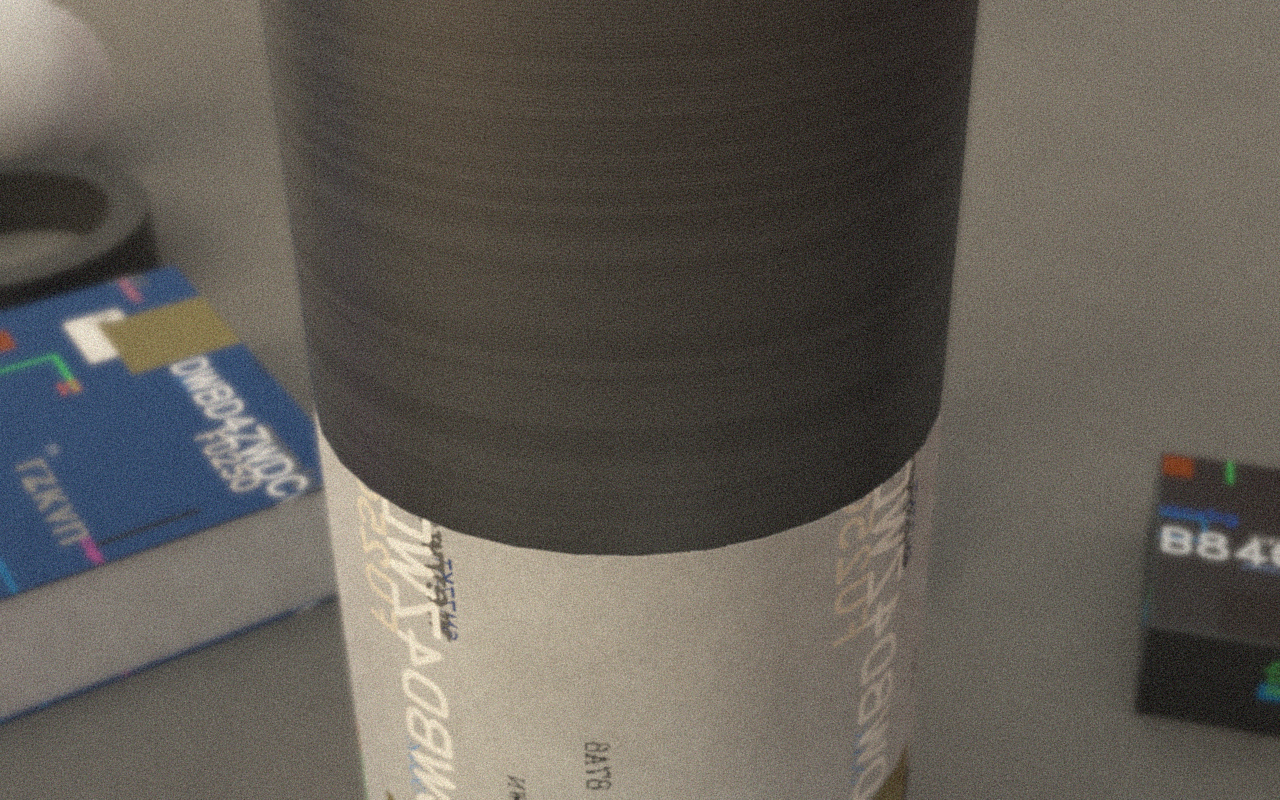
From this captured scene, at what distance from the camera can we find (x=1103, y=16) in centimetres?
80.4

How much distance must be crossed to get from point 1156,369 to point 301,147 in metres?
0.39

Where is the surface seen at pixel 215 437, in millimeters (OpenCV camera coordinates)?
(-110, 10, 448)

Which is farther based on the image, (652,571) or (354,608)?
(354,608)

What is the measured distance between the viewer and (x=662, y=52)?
0.17 meters

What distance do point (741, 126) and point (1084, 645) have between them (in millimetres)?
282

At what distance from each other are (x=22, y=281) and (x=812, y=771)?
0.39 meters

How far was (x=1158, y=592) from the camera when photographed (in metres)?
0.40

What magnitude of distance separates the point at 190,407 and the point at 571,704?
268 millimetres

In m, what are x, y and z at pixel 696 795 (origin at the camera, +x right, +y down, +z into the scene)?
(0.007, 0.052, 0.229)

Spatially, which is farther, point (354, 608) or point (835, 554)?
point (354, 608)

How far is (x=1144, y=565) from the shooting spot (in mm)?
451

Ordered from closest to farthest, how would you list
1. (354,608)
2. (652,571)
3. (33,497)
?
1. (652,571)
2. (354,608)
3. (33,497)

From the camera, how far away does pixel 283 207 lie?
25.38 inches

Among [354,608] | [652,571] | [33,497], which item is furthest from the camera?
[33,497]

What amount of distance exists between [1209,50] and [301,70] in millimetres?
652

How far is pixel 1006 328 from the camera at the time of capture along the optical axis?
56.1cm

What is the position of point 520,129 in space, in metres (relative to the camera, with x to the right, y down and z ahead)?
(-0.012, -0.028, 0.179)

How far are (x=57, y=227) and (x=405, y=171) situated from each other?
0.48 m

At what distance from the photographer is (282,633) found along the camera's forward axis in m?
0.44

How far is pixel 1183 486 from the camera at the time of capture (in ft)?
1.43

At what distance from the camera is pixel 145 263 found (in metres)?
0.59
